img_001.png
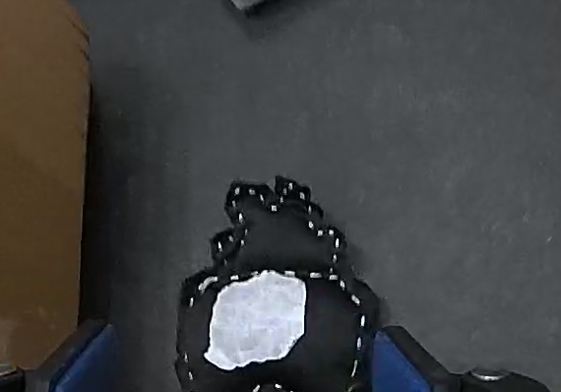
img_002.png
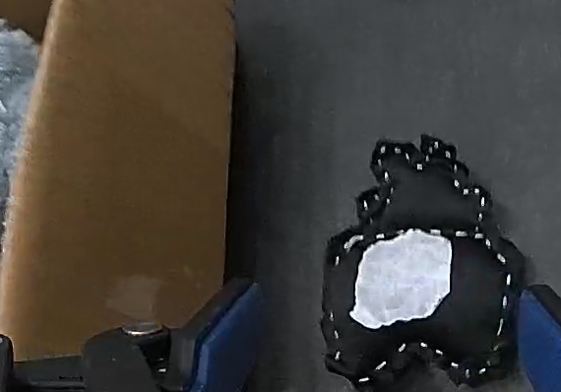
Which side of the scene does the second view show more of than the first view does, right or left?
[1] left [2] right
1
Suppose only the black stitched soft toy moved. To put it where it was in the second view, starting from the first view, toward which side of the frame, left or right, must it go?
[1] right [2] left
1
